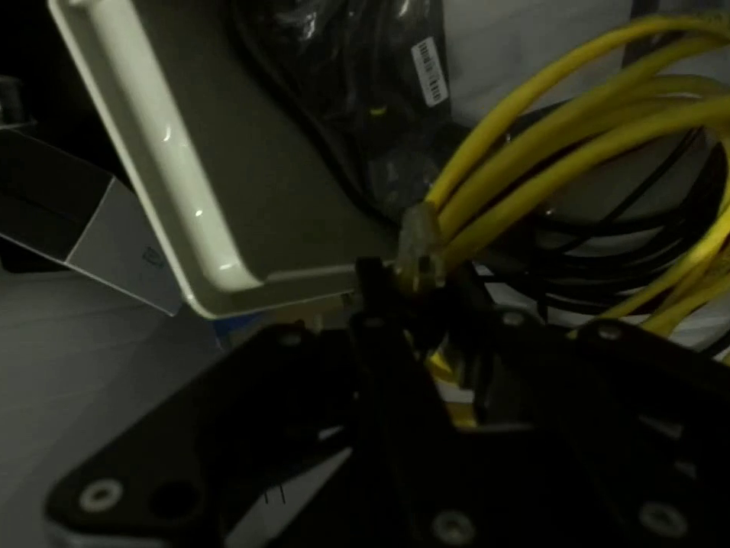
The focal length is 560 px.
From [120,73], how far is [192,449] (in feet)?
0.432

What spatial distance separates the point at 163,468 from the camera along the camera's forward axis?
81mm

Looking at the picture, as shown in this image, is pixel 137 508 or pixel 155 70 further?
pixel 155 70

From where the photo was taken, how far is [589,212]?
0.291 meters

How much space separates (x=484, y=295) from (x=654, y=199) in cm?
18.2

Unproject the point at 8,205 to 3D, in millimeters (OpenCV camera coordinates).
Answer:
(-204, -39, 309)

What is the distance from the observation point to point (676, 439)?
0.369 ft

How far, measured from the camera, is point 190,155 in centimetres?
17.6

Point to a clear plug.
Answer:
(419, 237)

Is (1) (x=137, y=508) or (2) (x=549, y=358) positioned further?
(2) (x=549, y=358)

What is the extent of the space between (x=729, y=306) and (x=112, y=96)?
293mm

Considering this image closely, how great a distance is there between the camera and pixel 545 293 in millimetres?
299

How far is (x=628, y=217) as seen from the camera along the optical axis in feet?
0.942

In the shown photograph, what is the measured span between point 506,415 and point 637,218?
20.9cm

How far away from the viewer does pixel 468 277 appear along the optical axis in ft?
0.508

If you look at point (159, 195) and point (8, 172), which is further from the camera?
point (8, 172)

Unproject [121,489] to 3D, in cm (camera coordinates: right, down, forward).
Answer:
(-3.4, 3.1, 7.7)

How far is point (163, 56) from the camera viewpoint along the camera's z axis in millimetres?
174
